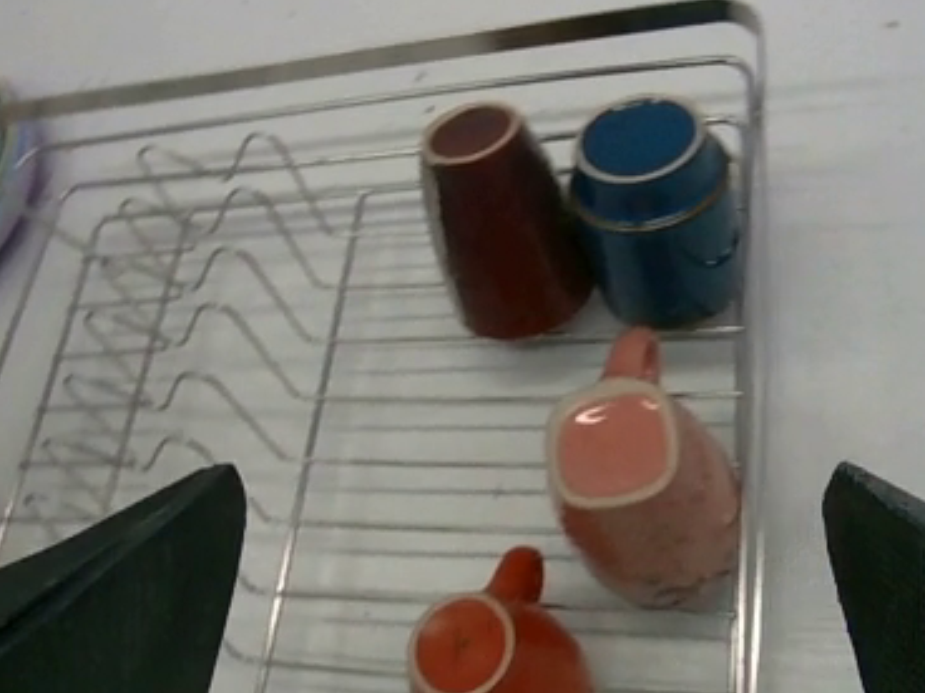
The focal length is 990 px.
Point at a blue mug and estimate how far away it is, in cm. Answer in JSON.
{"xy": [652, 174], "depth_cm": 35.6}
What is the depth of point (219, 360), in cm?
52.2
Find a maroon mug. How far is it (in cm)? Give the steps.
Pixel: (511, 259)
Opposite edges: (458, 108), (537, 333)
Apparent size = √((537 - 458)² + (333 - 108)²) = 238 px
Physical size ≈ 9.8 cm
Distance from the camera = focal length × physical size / apparent size = 990 × 9.8 / 238 = 40.8 cm
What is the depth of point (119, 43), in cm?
67.0
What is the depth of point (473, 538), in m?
0.435
